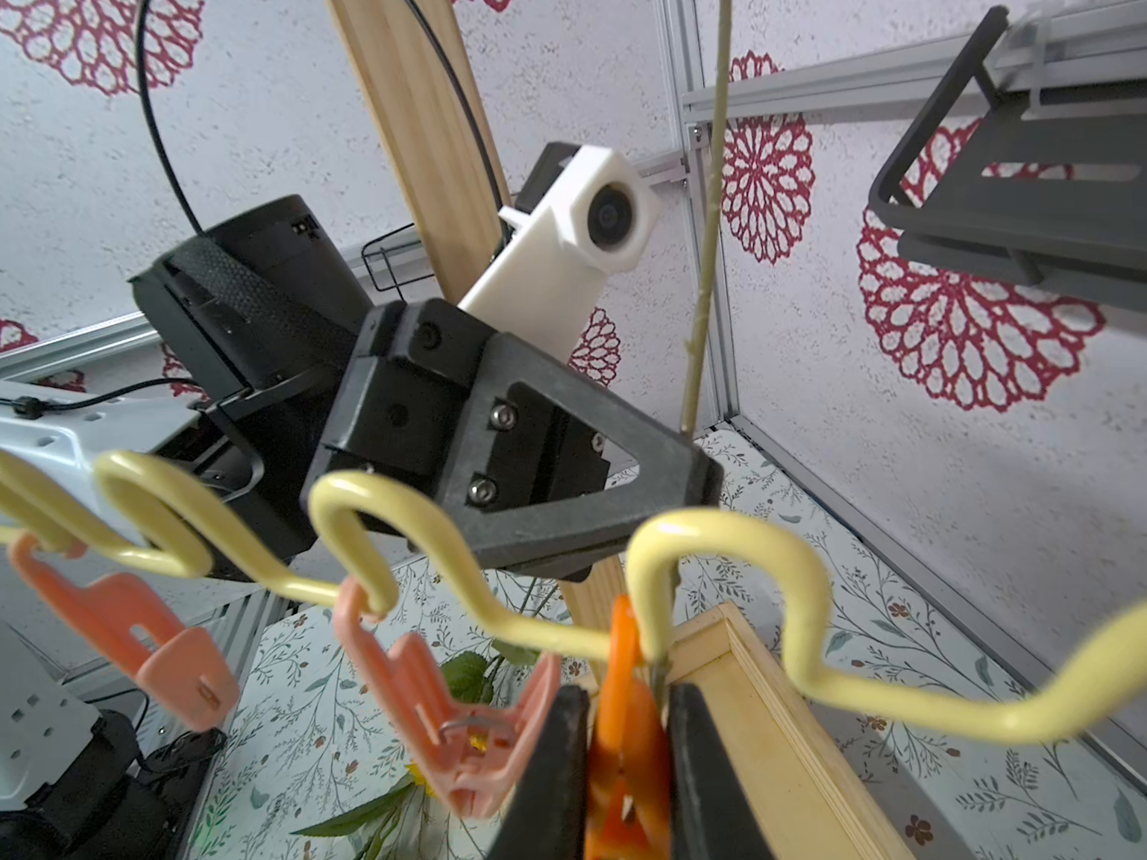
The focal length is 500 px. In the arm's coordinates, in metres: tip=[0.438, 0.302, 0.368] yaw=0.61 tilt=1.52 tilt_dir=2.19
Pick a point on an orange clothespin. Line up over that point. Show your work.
Orange clothespin: at (626, 755)
Where the gripper would land: (629, 716)
Gap right in the picture: about 0.002 m
Gap up in the picture: about -0.014 m
Picture right, in the arm's axes = (cos(yaw), sin(yaw)) = (cos(0.61), sin(0.61)) = (0.820, 0.573)
Picture up, in the arm's axes = (-sin(yaw), cos(yaw)) = (-0.573, 0.820)
Move = gap right * picture right + gap up * picture up = 0.002 * (0.820, 0.573) + (-0.014) * (-0.573, 0.820) = (0.010, -0.010) m
Goal = tip + move = (0.438, 0.302) + (0.010, -0.010) = (0.448, 0.292) m
Distance to move = sqrt(0.010^2 + (-0.010)^2) = 0.014 m
Lined up before moving (within 0.02 m)? 0.014 < 0.02, so yes
